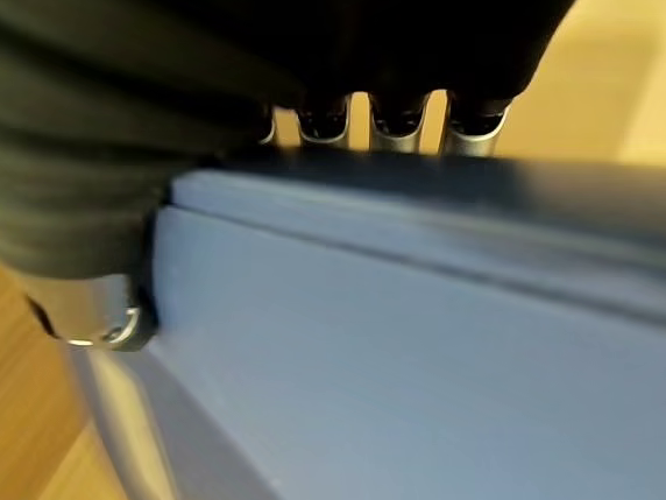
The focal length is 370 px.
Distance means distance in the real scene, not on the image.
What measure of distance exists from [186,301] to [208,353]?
12mm

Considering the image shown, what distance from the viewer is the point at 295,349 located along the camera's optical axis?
6.0cm

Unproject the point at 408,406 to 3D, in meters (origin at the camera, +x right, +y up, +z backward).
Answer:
(0.011, -0.023, -0.052)

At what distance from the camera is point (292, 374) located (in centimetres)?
6.2

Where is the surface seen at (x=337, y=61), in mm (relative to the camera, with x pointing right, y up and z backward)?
(1, 31, -63)

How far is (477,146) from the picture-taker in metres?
0.097

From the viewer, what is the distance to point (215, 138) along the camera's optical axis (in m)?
0.061

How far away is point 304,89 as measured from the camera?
0.216ft

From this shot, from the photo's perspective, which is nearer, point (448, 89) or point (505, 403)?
point (505, 403)

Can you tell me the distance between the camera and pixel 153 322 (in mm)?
79

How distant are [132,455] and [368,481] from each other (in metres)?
0.099

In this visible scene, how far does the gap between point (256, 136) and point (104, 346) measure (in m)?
0.055

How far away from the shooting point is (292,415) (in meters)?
0.066

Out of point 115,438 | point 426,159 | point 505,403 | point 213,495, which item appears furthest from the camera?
point 115,438

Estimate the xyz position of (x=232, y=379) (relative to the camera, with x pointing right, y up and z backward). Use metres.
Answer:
(-0.021, -0.027, -0.072)

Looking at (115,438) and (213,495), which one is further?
(115,438)

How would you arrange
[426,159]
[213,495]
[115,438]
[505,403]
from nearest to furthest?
[505,403], [426,159], [213,495], [115,438]

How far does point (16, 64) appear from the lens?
0.041 m

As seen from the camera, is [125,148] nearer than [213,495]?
Yes

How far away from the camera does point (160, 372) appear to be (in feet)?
0.285

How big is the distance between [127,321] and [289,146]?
0.050 m

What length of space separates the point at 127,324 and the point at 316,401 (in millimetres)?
44

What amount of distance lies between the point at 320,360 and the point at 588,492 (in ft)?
0.122
